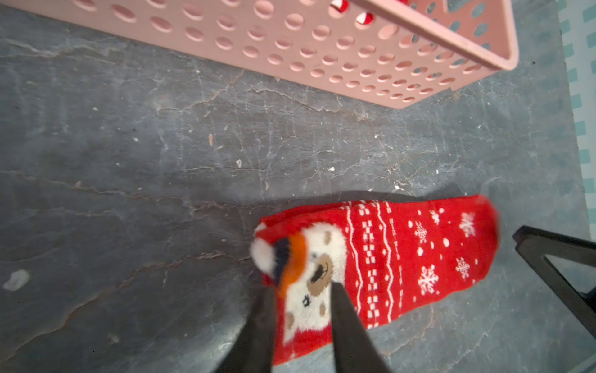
Query: Which answer, left or right, is the mistaken side of the gripper where the red bear-face sock at (404, 254) sits in the camera view?
Result: left
Query: Which side edge, right or left, could the red bear-face sock at (404, 254) reach only after the longer sideways trip?
Result: left
